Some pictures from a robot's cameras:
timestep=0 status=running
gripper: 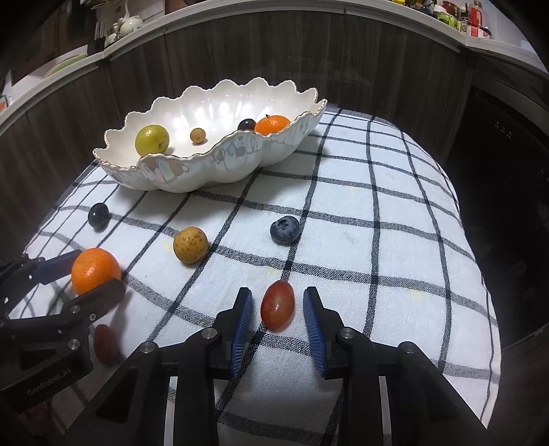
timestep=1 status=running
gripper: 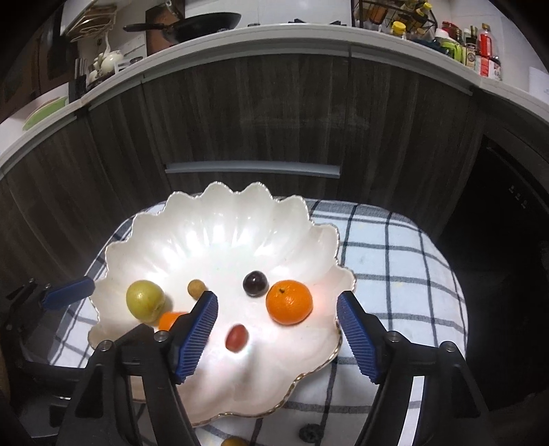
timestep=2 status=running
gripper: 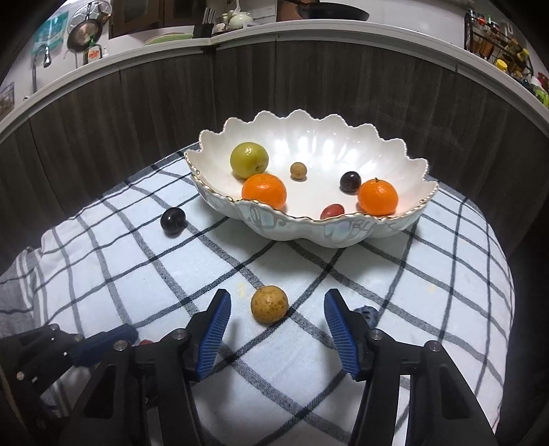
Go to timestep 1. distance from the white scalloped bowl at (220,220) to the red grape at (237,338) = 7 in
